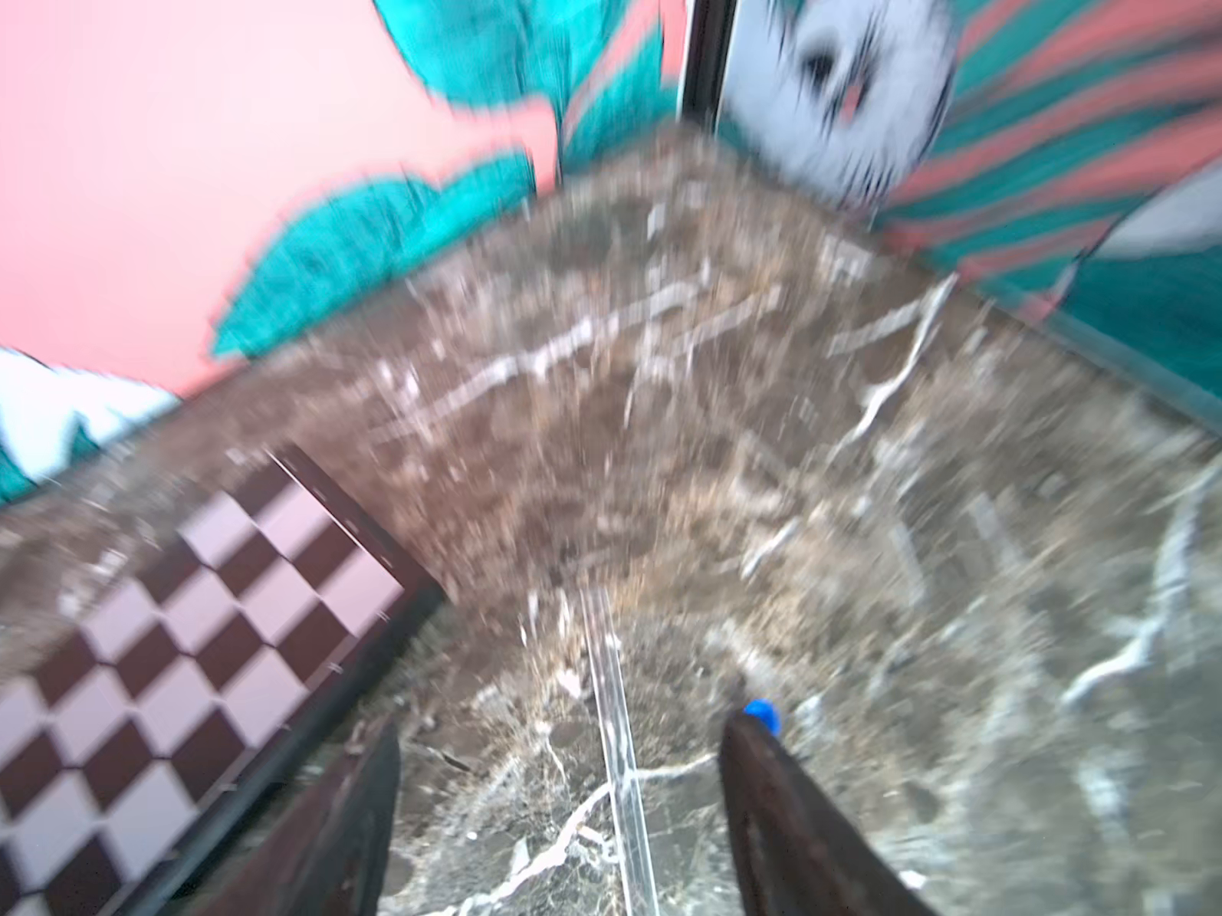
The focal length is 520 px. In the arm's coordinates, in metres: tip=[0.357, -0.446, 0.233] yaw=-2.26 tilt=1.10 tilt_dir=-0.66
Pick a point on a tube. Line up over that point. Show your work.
Tube: pixel (615, 756)
Going straight down, the gripper lands at: (579, 804)
Error right in the image ~ 0.019 m
Error up in the image ~ 0.018 m
Image right, in the arm's axes = (cos(yaw), sin(yaw)) = (cos(-2.26), sin(-2.26)) = (-0.636, -0.772)
Image up, in the arm's axes = (-sin(yaw), cos(yaw)) = (0.772, -0.636)
Move = error right * image right + error up * image up = 0.019 * (-0.636, -0.772) + 0.018 * (0.772, -0.636) = (0.002, -0.026) m
Goal = tip + move = (0.357, -0.446) + (0.002, -0.026) = (0.359, -0.472) m
Length of the move = sqrt(0.002**2 + (-0.026)**2) = 0.026 m
Lined up before the move (within 0.02 m)? 0.026 >= 0.02, so no
